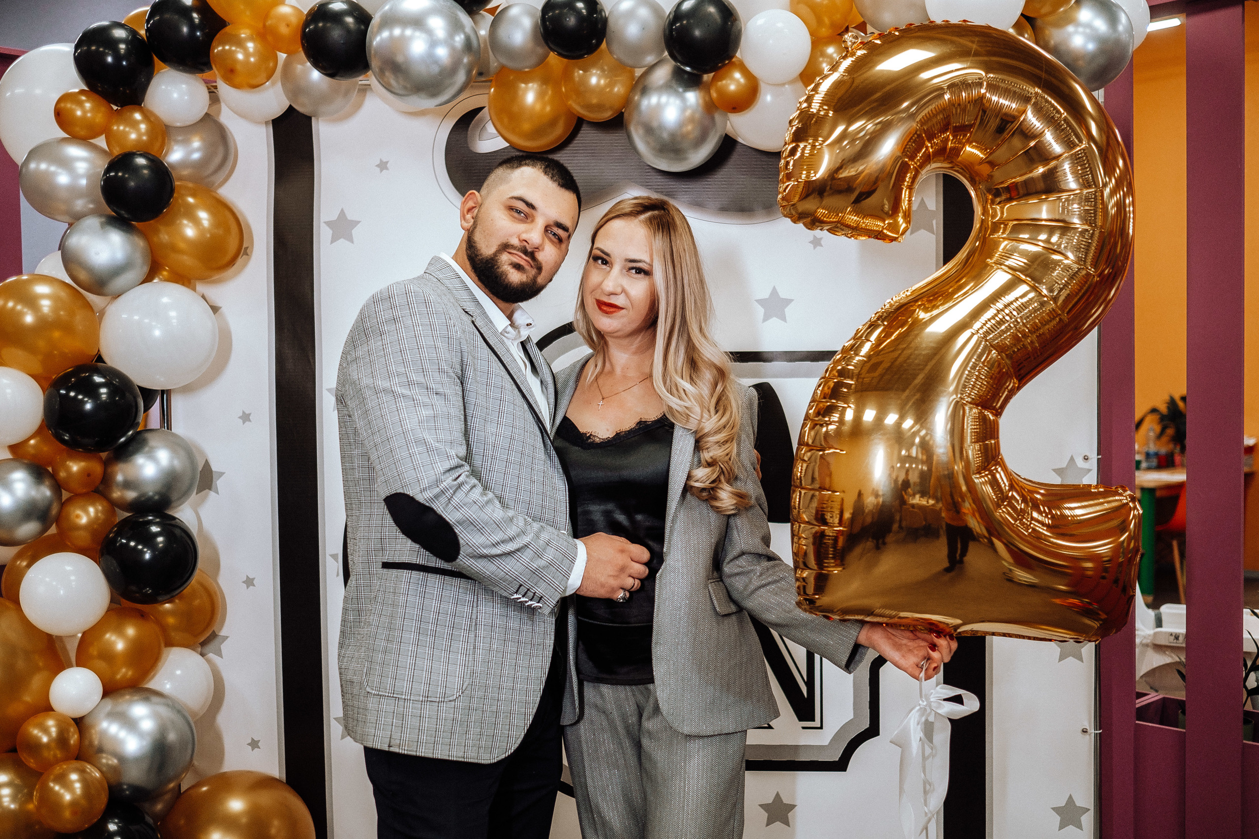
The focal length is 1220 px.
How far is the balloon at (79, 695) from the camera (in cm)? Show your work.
Edge pixels: (49, 692), (103, 692)
Real size ≈ 9.7 cm
Apparent size = 103 - 49 = 54 px
Distance = focal length * real size / apparent size = 1220 * 9.7 / 54 = 219.1 cm
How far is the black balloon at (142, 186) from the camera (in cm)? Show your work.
Edge pixels: (100, 186), (174, 186)
Real size ≈ 13.9 cm
Apparent size = 174 - 100 = 74 px
Distance = focal length * real size / apparent size = 1220 * 13.9 / 74 = 229.2 cm
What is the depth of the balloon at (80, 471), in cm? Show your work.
Edge pixels: (51, 471), (104, 471)
Real size ≈ 10.4 cm
Apparent size = 104 - 51 = 53 px
Distance = focal length * real size / apparent size = 1220 * 10.4 / 53 = 239.4 cm
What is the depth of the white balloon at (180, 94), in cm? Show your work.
Edge pixels: (143, 101), (209, 100)
Real size ≈ 12.8 cm
Apparent size = sqrt((209 - 143)^2 + (101 - 100)^2) = 66 px
Distance = focal length * real size / apparent size = 1220 * 12.8 / 66 = 236.6 cm
